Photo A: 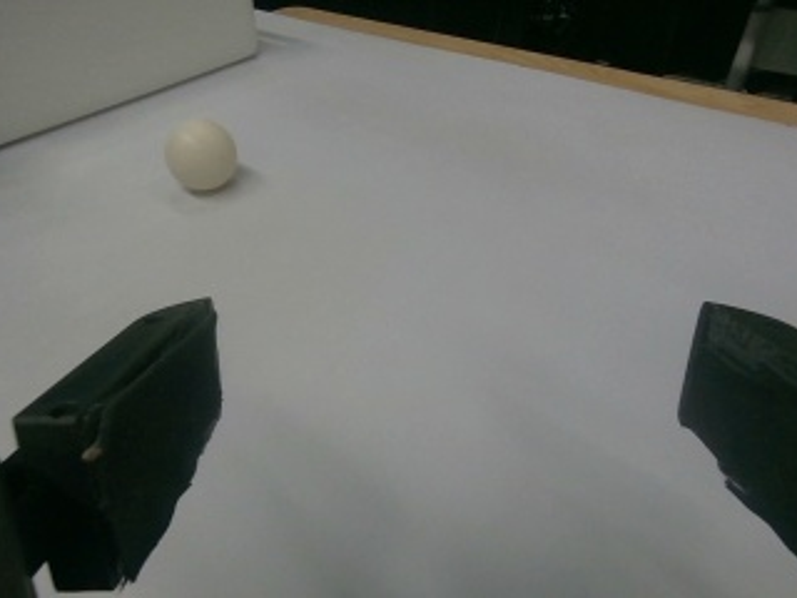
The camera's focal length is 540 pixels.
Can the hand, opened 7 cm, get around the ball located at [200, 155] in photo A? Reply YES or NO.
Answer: YES
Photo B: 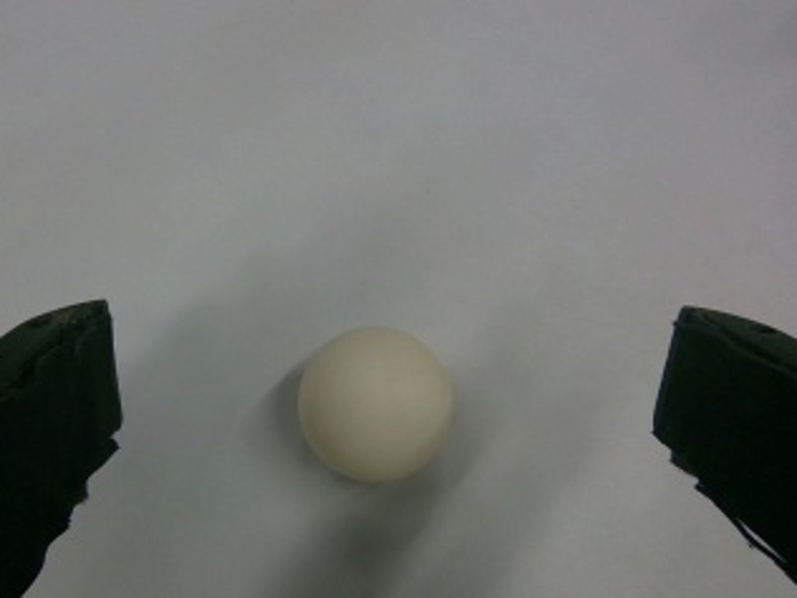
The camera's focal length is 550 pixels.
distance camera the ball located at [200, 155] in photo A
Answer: Close to 29.7 cm.
